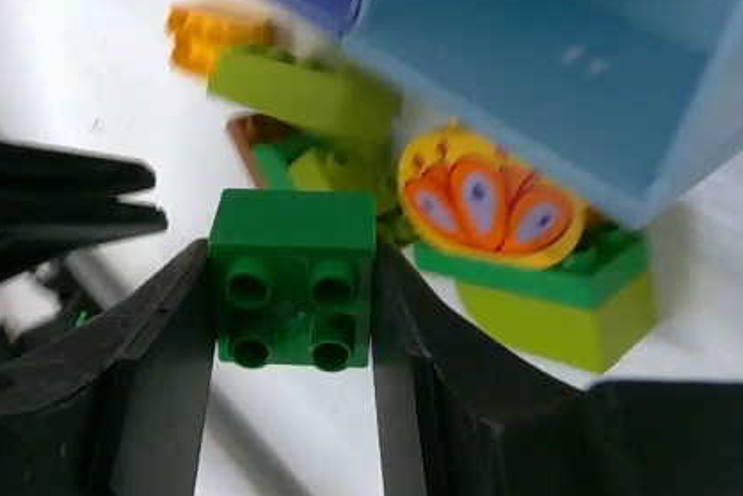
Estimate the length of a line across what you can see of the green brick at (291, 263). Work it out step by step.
Actual size ≈ 3.5 cm
Opposite edges: (287, 363), (295, 191)
Size in the image = √((295 - 287)² + (363 - 191)²) = 172 px
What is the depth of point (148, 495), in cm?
8.8
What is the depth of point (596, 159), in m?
0.122
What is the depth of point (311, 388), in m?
0.372
